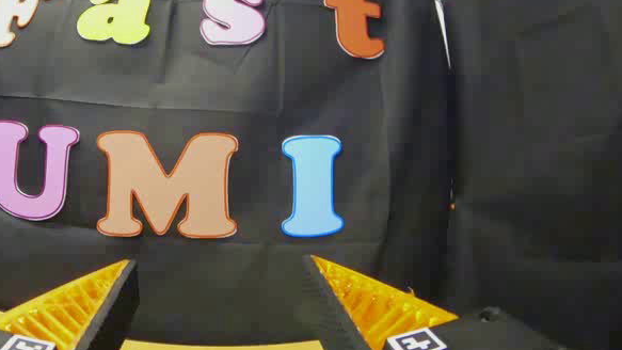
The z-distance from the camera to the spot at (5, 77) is 0.64 m.
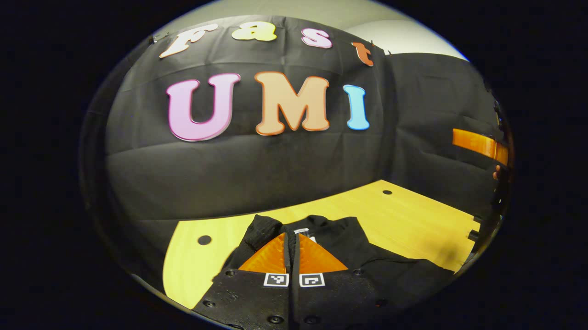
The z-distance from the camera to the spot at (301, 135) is 0.56 m.
